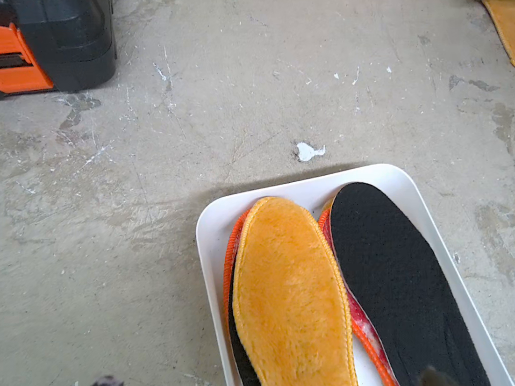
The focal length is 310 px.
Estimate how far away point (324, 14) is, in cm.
40.7
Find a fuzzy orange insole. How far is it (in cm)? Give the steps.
Location: (291, 303)
Opposite edges: (253, 366), (352, 345)
Size in the image = √((352 - 253)² + (366 - 345)²) = 101 px
Actual size ≈ 6.7 cm
Depth = focal length × actual size / size in the image = 310 × 6.7 / 101 = 20.6 cm
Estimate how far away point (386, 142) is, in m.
0.337
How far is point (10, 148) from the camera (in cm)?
26.8
